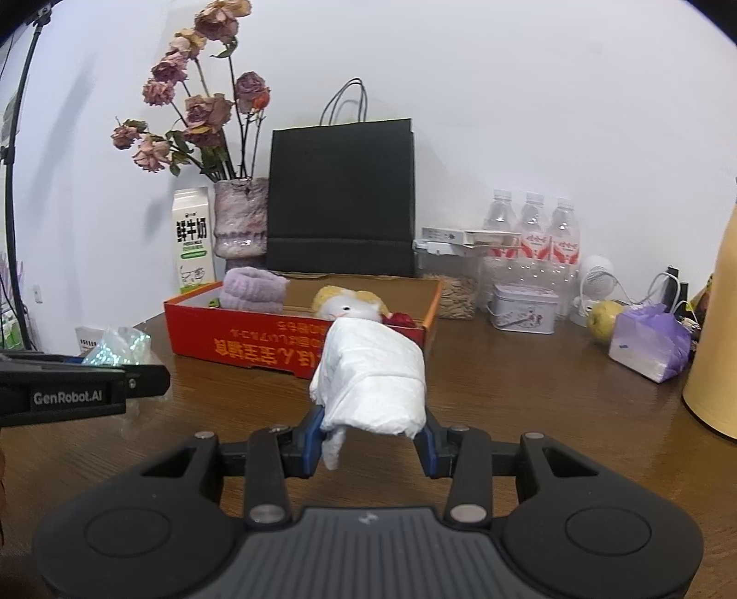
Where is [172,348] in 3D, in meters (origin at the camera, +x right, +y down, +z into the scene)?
(-0.263, 0.021, 0.402)

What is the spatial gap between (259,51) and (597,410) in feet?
2.929

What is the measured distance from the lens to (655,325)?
1.099 ft

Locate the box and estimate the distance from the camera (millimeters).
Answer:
[258, 339], 352 millimeters

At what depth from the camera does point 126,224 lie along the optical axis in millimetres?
760

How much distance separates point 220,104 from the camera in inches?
16.68

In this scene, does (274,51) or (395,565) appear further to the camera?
(274,51)

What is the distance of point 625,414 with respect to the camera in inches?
10.96

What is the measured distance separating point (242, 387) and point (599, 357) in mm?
466

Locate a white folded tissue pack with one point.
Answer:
(373, 373)

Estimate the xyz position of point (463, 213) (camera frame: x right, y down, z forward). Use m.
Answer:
(0.174, -0.221, 0.595)

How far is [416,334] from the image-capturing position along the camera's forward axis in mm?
305

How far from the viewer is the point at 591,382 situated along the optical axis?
345 mm

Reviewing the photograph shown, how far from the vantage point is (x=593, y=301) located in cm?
52.7

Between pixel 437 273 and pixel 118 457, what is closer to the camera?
pixel 118 457

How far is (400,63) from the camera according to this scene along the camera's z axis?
0.512 m

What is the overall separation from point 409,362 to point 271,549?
9.5 cm

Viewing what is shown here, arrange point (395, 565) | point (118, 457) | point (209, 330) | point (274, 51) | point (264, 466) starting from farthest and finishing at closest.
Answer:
point (274, 51)
point (209, 330)
point (118, 457)
point (264, 466)
point (395, 565)

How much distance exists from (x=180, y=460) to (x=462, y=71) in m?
0.711
